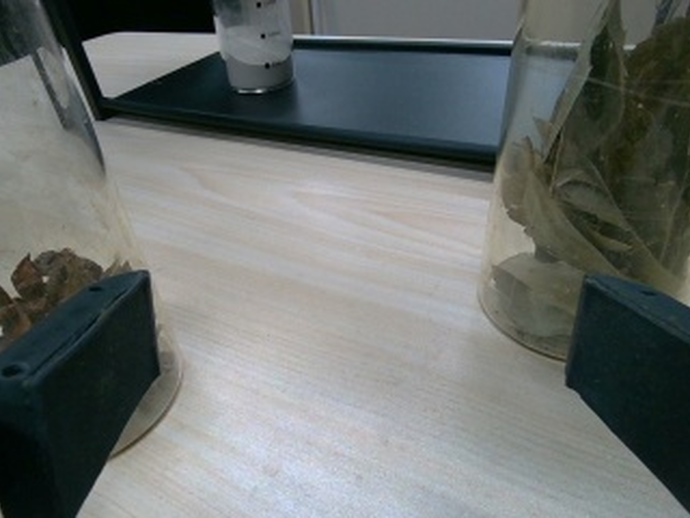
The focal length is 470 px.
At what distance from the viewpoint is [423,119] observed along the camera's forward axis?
0.311m

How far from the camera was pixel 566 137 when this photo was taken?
12.3cm

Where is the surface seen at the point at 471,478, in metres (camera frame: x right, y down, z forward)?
(0.034, 0.060, 0.131)

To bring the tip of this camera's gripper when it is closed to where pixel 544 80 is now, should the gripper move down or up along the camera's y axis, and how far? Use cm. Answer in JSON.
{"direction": "up", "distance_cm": 5.2}

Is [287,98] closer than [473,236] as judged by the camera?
No

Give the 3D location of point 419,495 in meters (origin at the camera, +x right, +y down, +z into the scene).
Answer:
(0.020, 0.064, 0.128)

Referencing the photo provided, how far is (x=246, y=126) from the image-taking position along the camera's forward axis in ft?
1.051

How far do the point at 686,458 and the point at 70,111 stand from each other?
13.6 cm

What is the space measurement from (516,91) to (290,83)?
287mm

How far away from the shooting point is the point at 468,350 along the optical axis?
166 millimetres

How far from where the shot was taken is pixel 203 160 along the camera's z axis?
30.1 cm

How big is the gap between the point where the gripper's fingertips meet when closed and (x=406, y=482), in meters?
0.060

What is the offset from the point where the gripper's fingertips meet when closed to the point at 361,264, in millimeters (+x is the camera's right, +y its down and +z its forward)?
(5, -4, 94)

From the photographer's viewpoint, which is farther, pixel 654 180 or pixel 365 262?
pixel 365 262

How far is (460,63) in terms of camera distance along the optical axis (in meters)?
0.394

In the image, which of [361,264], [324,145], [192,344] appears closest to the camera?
[192,344]

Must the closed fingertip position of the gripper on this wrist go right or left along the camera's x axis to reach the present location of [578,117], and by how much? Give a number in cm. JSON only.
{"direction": "right", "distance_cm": 5.5}

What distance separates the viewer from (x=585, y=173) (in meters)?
0.123

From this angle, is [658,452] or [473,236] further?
[473,236]

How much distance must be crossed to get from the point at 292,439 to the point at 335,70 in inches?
13.66

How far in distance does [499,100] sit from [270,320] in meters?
0.238

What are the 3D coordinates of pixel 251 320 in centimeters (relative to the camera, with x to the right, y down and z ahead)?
(-3.7, 2.4, 18.3)

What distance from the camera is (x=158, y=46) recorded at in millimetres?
583

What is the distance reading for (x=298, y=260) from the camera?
212mm

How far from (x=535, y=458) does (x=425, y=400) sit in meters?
0.034

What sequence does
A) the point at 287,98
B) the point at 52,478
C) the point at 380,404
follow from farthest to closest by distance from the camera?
1. the point at 287,98
2. the point at 380,404
3. the point at 52,478

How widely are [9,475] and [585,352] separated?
97 mm
